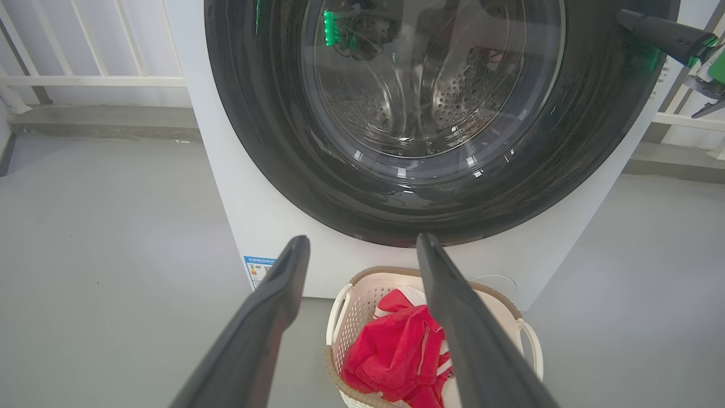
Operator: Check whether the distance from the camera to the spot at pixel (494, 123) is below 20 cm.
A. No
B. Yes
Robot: A
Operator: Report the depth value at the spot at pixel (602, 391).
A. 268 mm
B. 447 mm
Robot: B
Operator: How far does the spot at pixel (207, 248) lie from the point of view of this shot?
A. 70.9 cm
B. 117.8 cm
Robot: A
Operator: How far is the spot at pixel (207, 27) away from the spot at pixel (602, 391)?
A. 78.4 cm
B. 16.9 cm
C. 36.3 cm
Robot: A
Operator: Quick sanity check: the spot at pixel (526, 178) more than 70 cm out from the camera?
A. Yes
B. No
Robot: B
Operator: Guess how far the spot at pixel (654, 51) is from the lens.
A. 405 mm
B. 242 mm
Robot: B
